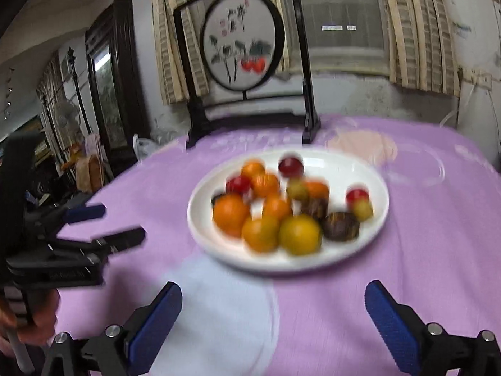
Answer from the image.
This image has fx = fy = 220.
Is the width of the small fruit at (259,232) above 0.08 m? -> Nope.
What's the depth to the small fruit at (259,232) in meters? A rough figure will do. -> Roughly 0.21 m.
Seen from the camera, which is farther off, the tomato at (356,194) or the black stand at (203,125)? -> The black stand.
